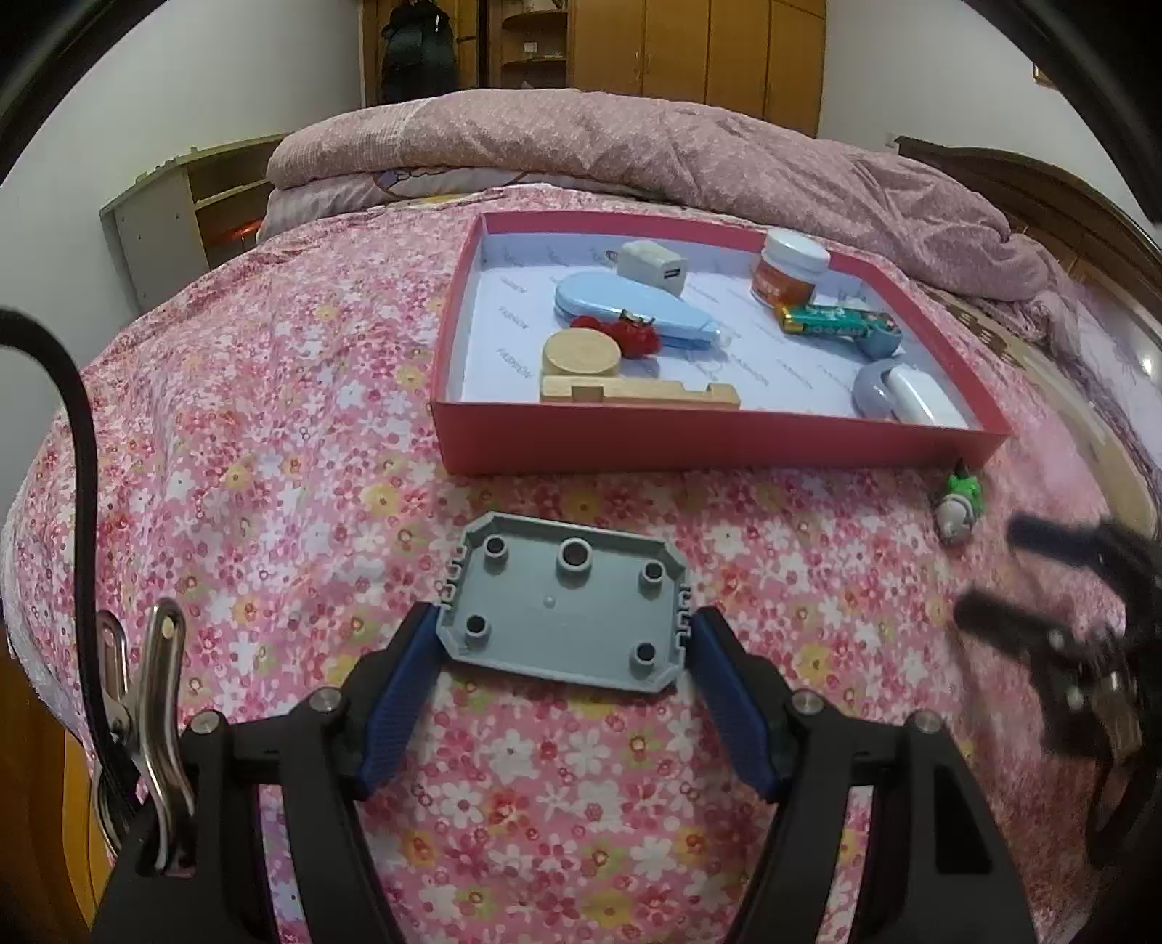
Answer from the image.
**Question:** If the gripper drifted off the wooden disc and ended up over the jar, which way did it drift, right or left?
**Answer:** Right

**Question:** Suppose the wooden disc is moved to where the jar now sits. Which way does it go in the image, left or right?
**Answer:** Right

